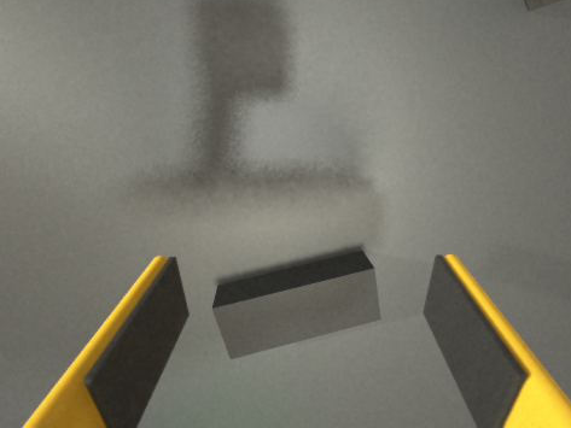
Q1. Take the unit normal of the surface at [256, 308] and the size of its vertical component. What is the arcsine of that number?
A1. 90 deg

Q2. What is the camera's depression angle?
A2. 68 deg

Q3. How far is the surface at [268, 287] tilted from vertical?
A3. 1 deg

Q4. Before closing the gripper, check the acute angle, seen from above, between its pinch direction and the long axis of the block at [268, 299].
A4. 10 deg

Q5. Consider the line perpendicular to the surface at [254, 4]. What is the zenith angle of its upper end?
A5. 0 deg

